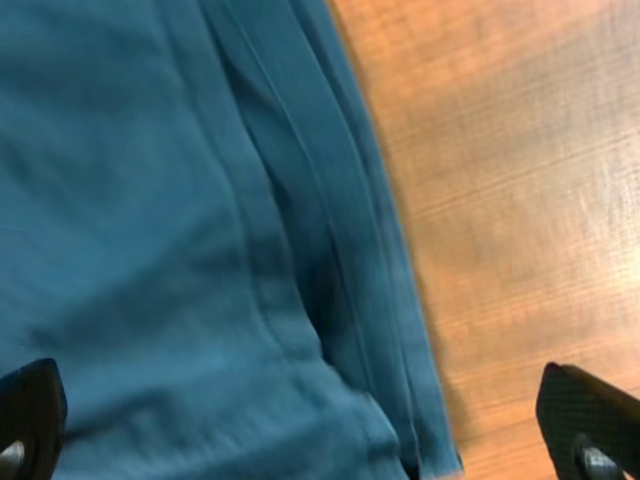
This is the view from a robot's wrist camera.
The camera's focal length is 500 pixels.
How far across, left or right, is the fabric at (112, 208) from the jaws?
left by 2.5 in
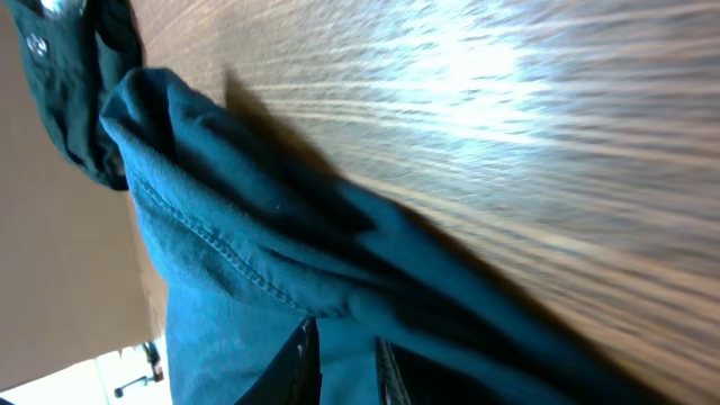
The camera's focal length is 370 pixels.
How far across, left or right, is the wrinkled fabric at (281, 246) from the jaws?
left by 0.8 in
